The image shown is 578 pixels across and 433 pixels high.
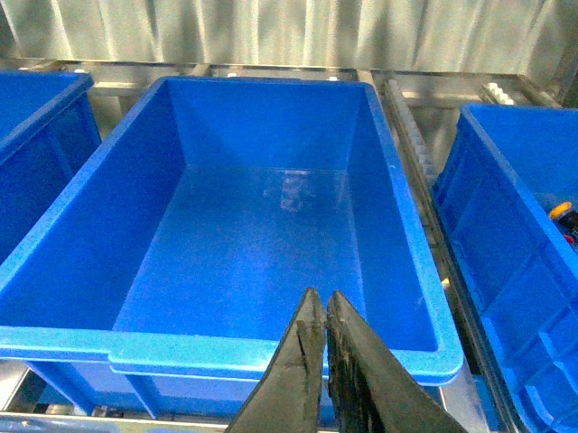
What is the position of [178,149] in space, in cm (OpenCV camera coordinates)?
(-20.3, -13.5, 66.2)

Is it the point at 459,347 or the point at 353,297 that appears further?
the point at 353,297

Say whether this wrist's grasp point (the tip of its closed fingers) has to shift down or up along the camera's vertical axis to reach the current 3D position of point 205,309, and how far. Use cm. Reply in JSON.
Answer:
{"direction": "down", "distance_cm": 8.8}

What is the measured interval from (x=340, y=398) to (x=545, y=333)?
34.5cm

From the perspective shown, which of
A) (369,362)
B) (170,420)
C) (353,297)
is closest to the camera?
(369,362)

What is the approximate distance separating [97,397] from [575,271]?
440mm

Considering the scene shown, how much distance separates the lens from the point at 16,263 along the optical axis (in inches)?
11.14

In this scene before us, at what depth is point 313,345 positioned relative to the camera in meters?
0.075

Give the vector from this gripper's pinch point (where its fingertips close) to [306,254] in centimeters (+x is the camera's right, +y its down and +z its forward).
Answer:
(1.8, 2.7, 43.4)

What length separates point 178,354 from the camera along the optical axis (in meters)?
0.224

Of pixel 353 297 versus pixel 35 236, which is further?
pixel 353 297

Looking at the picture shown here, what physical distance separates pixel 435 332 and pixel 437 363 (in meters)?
0.026

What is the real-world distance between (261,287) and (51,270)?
0.246 metres

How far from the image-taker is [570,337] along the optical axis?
0.308 meters

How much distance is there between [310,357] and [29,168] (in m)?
0.525

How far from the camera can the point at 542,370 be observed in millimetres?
330

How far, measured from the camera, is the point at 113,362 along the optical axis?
22.4cm

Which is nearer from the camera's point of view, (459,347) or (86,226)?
(459,347)

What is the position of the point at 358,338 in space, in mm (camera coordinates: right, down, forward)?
(15, 25, 77)

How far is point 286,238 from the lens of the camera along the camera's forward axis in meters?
0.561

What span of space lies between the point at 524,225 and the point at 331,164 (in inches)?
14.97

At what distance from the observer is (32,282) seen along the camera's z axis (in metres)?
0.294

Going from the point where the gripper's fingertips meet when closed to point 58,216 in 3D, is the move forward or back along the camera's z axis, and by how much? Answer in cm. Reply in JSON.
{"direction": "forward", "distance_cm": 22.3}

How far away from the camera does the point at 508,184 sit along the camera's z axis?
15.76 inches

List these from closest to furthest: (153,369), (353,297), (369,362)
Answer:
(369,362) < (153,369) < (353,297)

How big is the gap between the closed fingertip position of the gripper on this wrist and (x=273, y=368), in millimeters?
36

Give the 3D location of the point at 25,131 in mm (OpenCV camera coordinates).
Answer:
(-329, -114, 446)
